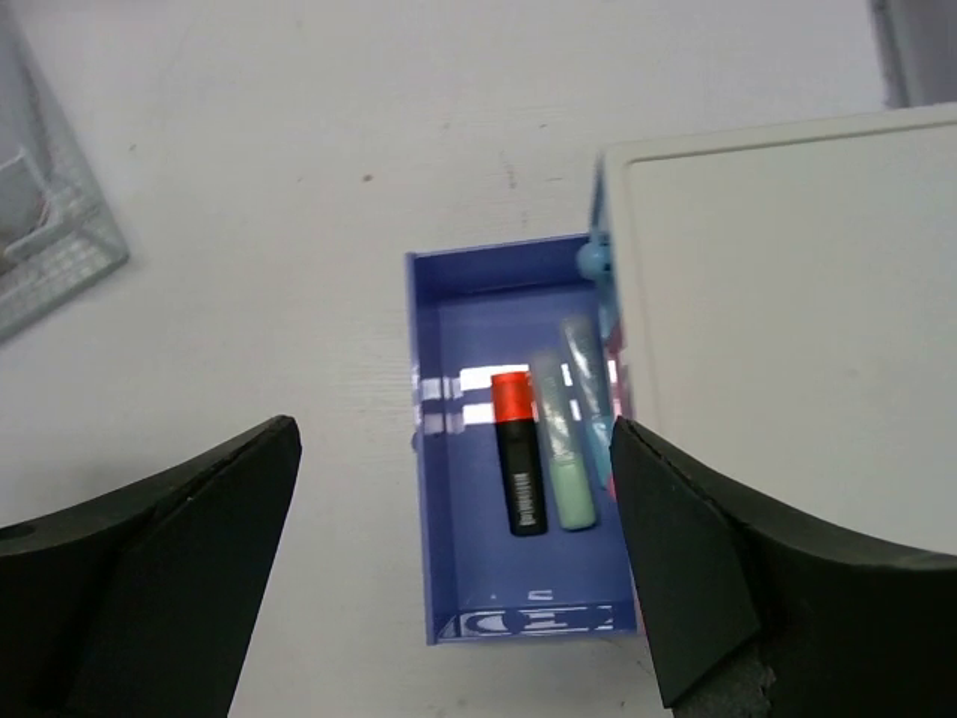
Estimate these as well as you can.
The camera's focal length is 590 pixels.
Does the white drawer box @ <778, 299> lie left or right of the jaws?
right

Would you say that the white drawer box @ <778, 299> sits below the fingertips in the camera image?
no

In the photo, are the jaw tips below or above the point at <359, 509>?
above

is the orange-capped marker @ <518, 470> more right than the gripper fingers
yes

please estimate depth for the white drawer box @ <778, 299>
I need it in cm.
24.3

